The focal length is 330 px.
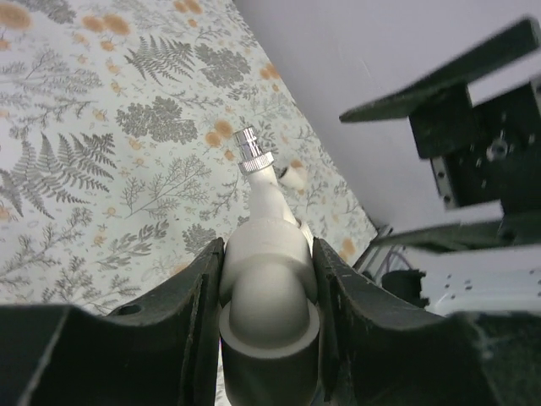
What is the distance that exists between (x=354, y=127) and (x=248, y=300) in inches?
30.24

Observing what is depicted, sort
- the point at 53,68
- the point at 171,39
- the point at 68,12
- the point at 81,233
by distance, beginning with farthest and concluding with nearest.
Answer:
the point at 171,39 → the point at 68,12 → the point at 53,68 → the point at 81,233

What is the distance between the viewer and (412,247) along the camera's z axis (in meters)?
0.223

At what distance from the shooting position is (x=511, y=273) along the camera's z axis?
0.497 meters

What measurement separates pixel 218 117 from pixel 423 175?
0.490 m

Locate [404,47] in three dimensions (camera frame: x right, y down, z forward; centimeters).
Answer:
(26.9, -32.6, 68.7)

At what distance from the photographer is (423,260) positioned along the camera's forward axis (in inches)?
32.52

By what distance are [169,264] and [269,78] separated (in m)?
0.519

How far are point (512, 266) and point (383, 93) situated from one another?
468 millimetres

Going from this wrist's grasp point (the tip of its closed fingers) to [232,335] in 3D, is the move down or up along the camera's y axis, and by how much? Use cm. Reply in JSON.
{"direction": "down", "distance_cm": 2.1}

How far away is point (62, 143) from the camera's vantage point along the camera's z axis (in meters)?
0.407

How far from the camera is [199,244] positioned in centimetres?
47.8

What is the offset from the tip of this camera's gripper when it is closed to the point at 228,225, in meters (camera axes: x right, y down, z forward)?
(-0.072, 0.014, 0.376)

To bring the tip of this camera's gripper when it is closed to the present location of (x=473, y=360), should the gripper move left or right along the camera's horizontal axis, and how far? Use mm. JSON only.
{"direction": "right", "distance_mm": 21}

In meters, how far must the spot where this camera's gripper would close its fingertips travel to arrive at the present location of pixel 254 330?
0.054

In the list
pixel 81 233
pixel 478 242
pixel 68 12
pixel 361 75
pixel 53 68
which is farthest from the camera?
pixel 361 75

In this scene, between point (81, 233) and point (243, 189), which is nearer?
point (81, 233)

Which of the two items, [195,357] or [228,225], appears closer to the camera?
[195,357]

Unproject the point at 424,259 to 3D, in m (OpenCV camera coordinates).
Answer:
(0.372, 0.138, 0.823)

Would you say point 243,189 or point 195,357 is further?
point 243,189

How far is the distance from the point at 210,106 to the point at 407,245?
483 millimetres

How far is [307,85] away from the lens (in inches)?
32.79

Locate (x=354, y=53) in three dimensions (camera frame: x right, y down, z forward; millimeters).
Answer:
(179, -339, 745)

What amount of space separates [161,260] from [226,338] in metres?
0.358

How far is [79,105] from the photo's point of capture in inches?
17.38

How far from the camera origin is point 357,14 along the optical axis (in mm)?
712

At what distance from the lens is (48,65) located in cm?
43.3
